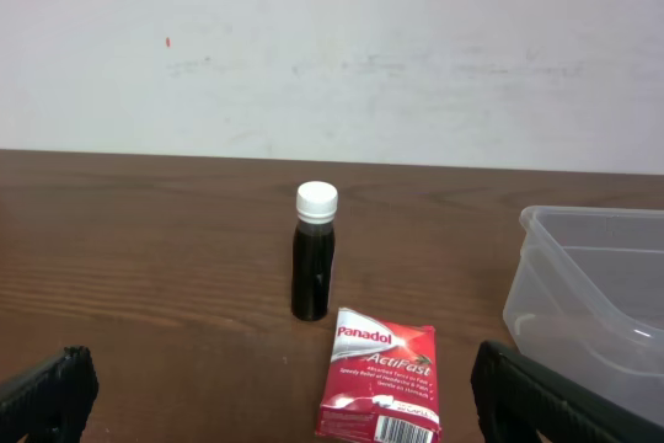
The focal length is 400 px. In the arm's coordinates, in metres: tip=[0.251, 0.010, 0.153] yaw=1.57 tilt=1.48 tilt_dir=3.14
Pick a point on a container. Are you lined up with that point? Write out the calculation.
Container: at (584, 309)
Where the gripper would land if lowered vertically: below the picture
Gap right in the picture ≈ 0.191 m
Gap up in the picture ≈ 0.114 m
Picture right, in the arm's axes = (cos(yaw), sin(yaw)) = (cos(1.57), sin(1.57)) = (0.001, 1.000)
Picture up, in the arm's axes = (-sin(yaw), cos(yaw)) = (-1.000, 0.001)
Move = gap right * picture right + gap up * picture up = 0.191 * (0.001, 1.000) + 0.114 * (-1.000, 0.001) = (-0.114, 0.191) m
Target = tip + move = (0.251, 0.010) + (-0.114, 0.191) = (0.137, 0.201) m
Distance to move = sqrt((-0.114)^2 + 0.191^2) = 0.222 m
Lined up (within 0.02 m)? 0.222 >= 0.02, so no
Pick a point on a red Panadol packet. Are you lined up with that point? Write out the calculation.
Red Panadol packet: at (379, 404)
Where the gripper would land if lowered vertically: below the picture
Gap right in the picture ≈ 0.065 m
Gap up in the picture ≈ 0.079 m
Picture right, in the arm's axes = (cos(yaw), sin(yaw)) = (cos(1.57), sin(1.57)) = (0.001, 1.000)
Picture up, in the arm's axes = (-sin(yaw), cos(yaw)) = (-1.000, 0.001)
Move = gap right * picture right + gap up * picture up = 0.065 * (0.001, 1.000) + 0.079 * (-1.000, 0.001) = (-0.079, 0.065) m
Target = tip + move = (0.251, 0.010) + (-0.079, 0.065) = (0.172, 0.075) m
Distance to move = sqrt((-0.079)^2 + 0.065^2) = 0.102 m
Lined up (within 0.02 m)? 0.102 >= 0.02, so no
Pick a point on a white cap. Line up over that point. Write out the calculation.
White cap: at (316, 195)
Where the gripper would land if lowered vertically: below the picture
Gap right in the picture ≈ 0.032 m
Gap up in the picture ≈ 0.192 m
Picture right, in the arm's axes = (cos(yaw), sin(yaw)) = (cos(1.57), sin(1.57)) = (0.001, 1.000)
Picture up, in the arm's axes = (-sin(yaw), cos(yaw)) = (-1.000, 0.001)
Move = gap right * picture right + gap up * picture up = 0.032 * (0.001, 1.000) + 0.192 * (-1.000, 0.001) = (-0.192, 0.032) m
Target = tip + move = (0.251, 0.010) + (-0.192, 0.032) = (0.059, 0.042) m
Distance to move = sqrt((-0.192)^2 + 0.032^2) = 0.195 m
Lined up before the move (within 0.02 m)? 0.195 >= 0.02, so no
